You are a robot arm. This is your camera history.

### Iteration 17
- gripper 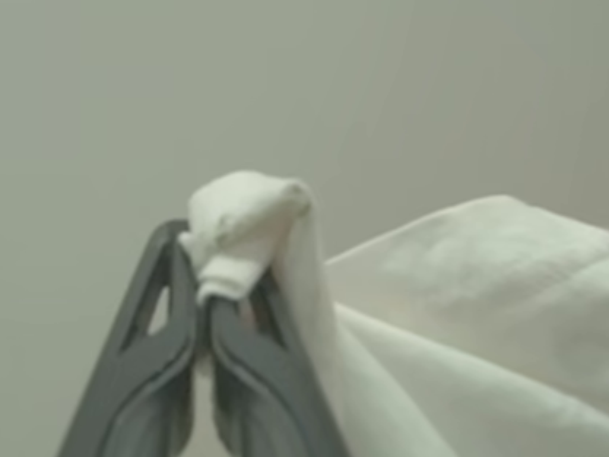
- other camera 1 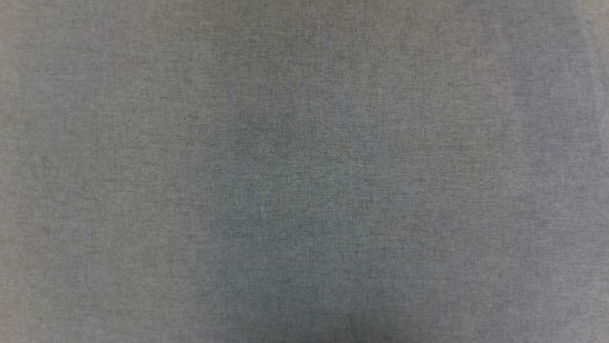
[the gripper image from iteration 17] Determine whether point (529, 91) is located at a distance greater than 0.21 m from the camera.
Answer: Yes

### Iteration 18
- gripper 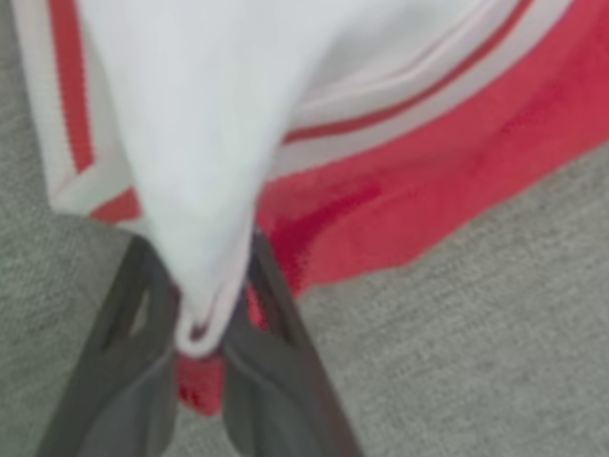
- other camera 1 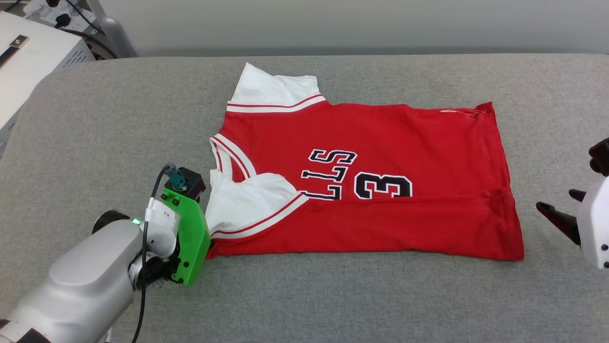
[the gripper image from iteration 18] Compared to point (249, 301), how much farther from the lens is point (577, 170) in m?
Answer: Approximately 0.028 m
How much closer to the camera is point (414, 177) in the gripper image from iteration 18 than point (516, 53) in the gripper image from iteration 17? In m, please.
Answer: 0.266 m
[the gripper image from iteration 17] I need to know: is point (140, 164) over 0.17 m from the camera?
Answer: Yes
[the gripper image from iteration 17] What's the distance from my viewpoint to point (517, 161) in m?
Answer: Approximately 0.387 m
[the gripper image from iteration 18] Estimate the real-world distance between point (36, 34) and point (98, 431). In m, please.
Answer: Approximately 0.055 m
